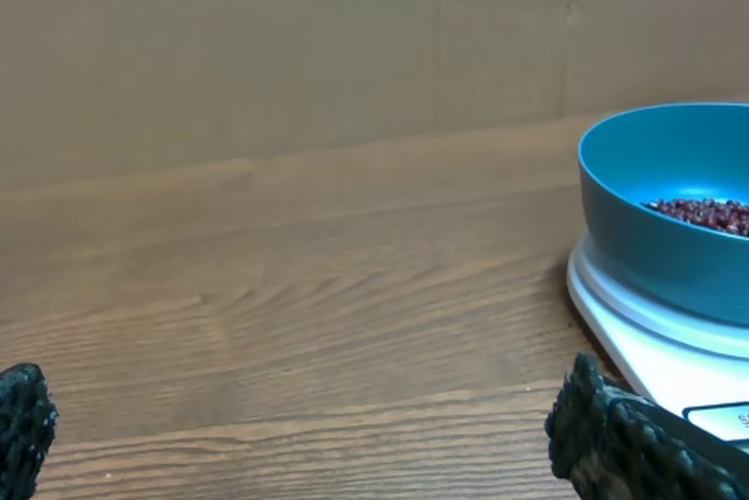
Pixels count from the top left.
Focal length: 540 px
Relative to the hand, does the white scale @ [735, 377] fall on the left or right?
Right.
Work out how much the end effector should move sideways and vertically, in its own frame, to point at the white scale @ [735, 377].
Right by 209 mm, down by 119 mm.
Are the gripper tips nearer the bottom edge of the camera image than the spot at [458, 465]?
No.
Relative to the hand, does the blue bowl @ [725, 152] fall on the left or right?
Right.
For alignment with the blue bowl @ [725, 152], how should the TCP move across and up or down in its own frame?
Right by 275 mm, down by 51 mm.
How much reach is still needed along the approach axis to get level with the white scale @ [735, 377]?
127 mm.
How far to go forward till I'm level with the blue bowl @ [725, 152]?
261 mm.
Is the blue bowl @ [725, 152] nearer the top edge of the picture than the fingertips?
Yes.
